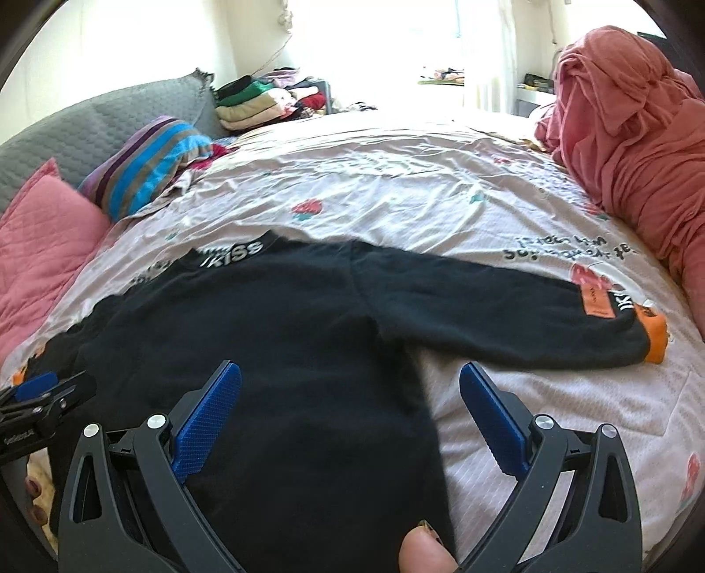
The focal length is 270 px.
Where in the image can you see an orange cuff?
(654,339)

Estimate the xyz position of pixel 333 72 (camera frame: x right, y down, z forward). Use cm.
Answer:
(-16.7, -218.9, 206.6)

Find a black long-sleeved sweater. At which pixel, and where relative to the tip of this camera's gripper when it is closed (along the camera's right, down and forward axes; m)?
(264, 331), offset (-0.085, 0.004, 0.123)

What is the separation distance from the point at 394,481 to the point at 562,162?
0.869 meters

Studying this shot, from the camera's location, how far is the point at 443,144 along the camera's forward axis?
616mm

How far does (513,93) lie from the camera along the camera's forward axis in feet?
6.212

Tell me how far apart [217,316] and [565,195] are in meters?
0.655

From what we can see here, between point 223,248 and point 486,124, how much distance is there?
121.8cm

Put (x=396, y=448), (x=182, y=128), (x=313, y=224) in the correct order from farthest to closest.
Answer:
1. (x=182, y=128)
2. (x=313, y=224)
3. (x=396, y=448)

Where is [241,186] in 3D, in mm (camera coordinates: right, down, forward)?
(-260, -248, 577)

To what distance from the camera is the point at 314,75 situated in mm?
2074

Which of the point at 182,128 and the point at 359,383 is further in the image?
the point at 182,128

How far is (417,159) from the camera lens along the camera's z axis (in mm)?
566

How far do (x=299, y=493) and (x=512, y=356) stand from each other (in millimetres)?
181

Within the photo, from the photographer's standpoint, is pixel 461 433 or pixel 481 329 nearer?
pixel 461 433

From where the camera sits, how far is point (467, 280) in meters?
0.267

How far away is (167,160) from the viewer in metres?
0.701

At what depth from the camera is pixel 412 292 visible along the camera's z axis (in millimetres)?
262

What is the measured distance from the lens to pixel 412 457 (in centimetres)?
14.0
